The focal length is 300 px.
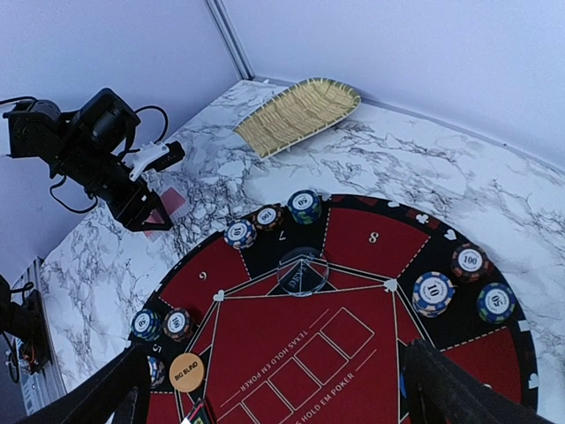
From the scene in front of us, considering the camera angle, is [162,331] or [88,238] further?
[88,238]

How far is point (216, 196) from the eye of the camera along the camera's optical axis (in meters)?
0.489

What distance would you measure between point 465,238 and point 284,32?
52.2cm

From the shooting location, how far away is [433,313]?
10.07 inches

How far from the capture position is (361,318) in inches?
11.49

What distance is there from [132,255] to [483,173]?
55.0 cm

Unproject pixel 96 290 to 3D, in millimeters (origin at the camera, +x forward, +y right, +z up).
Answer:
(450, -306, -138)

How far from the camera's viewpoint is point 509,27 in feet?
0.816

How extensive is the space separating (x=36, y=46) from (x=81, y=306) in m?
0.515

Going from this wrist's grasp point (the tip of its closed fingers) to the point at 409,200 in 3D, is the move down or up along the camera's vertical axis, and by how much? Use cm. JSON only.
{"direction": "up", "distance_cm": 6.3}

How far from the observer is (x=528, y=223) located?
0.916ft

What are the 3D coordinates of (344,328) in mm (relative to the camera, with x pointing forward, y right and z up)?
(291, 71, -121)

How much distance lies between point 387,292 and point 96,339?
416mm

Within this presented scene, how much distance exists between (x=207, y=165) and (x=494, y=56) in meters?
0.504

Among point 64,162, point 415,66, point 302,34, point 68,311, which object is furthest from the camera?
point 302,34

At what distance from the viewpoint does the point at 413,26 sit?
0.359 metres

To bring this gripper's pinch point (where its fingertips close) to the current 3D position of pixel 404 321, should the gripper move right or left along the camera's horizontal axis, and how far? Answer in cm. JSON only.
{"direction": "right", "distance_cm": 12.9}

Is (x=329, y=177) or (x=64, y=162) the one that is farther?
(x=329, y=177)

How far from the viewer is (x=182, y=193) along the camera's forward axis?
1.733ft

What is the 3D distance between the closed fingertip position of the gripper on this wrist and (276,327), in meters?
0.236

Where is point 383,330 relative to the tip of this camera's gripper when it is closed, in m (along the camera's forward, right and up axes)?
(0.182, 0.107, -0.069)

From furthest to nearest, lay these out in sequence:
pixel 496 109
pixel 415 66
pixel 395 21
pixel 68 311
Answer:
pixel 68 311, pixel 415 66, pixel 395 21, pixel 496 109

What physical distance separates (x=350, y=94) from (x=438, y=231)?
0.294m

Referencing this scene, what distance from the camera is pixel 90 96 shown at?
549mm

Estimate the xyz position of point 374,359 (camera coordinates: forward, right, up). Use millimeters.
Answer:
(260, 96, -145)

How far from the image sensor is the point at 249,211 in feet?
1.451

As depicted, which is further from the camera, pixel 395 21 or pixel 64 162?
pixel 395 21
